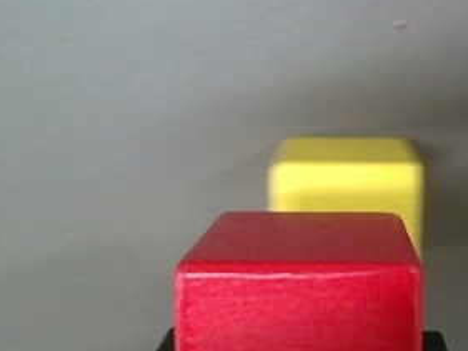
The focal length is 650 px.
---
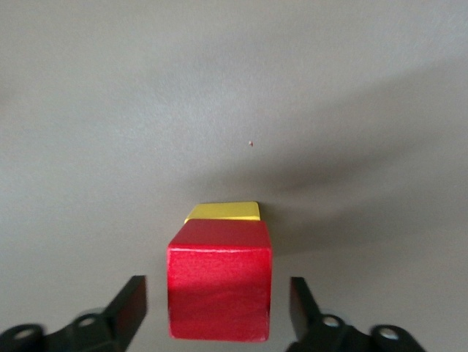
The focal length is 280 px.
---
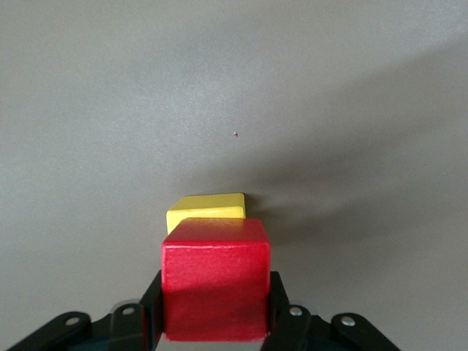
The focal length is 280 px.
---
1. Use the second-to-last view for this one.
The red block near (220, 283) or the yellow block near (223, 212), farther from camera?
the yellow block
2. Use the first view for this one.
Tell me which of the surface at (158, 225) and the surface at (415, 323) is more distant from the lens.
the surface at (158, 225)
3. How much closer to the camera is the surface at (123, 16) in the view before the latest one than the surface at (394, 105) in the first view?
4cm
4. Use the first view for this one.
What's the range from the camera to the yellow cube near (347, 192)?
22cm
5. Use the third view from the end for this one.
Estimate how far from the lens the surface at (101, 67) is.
27cm
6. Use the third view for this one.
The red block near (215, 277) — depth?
13cm
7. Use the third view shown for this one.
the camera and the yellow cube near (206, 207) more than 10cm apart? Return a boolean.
true
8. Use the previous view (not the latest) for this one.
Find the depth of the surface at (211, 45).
21cm
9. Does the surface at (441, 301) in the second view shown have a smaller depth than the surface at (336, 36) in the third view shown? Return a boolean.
false
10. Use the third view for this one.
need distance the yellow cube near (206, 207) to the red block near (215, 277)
6cm
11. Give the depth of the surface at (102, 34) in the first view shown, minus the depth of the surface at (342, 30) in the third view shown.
6cm
